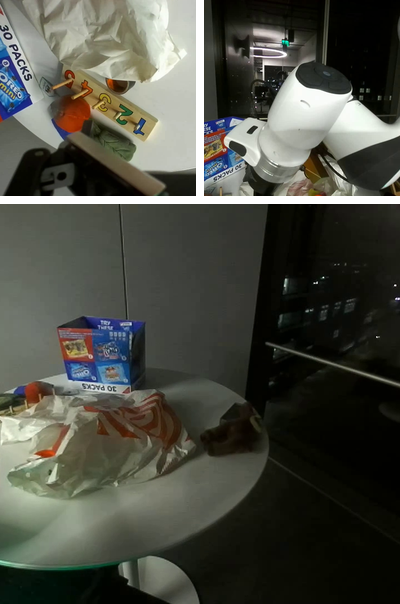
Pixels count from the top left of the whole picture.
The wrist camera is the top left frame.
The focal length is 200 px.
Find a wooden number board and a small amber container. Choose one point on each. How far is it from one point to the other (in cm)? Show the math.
Wooden number board: at (111, 104), depth ~ 38.1 cm
Small amber container: at (119, 85), depth ~ 35.4 cm
Offset across the image ~ 3.7 cm
Depth offset = 38.1 - 35.4 = 2.7 cm
Total distance = sqrt(offset across the image**2 + depth offset**2) = sqrt(3.7**2 + 2.7**2) = 4.6 cm
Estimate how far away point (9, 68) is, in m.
0.432
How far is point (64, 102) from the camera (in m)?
0.385
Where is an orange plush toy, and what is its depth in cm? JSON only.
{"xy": [71, 112], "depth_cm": 37.5}
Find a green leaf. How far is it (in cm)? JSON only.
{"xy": [114, 144], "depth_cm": 40.1}
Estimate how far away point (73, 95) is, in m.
0.395
